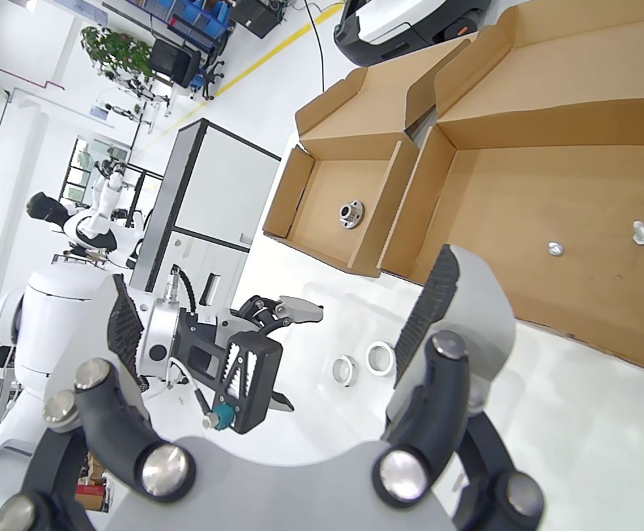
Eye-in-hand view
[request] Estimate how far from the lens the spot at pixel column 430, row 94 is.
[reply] About 476 mm
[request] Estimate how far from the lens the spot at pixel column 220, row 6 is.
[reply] About 3912 mm
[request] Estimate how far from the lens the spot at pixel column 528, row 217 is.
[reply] About 381 mm
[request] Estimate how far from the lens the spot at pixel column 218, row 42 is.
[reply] About 4134 mm
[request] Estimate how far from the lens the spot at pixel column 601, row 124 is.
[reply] About 314 mm
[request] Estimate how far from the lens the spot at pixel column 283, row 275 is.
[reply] About 728 mm
